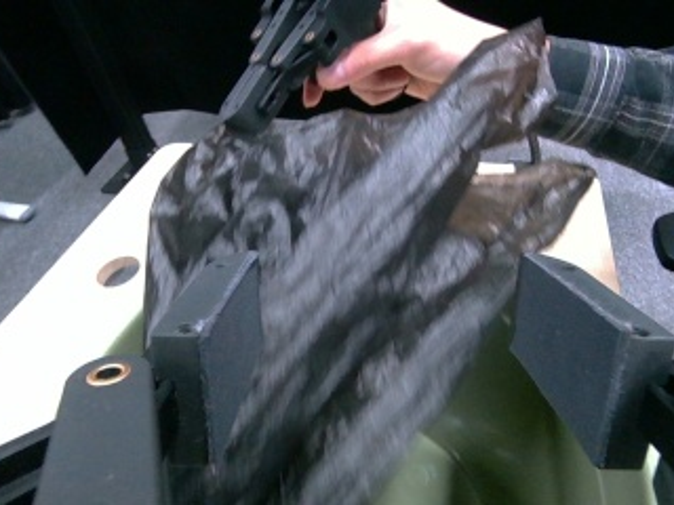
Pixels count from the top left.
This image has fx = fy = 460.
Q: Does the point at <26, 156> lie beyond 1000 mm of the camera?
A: yep
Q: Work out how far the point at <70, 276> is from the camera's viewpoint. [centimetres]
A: 51.8 cm
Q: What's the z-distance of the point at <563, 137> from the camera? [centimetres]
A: 32.9 cm
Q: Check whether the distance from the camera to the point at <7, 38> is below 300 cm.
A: yep
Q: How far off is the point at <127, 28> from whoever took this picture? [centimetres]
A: 151.2 cm
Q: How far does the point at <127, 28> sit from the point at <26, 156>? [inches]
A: 36.3 in
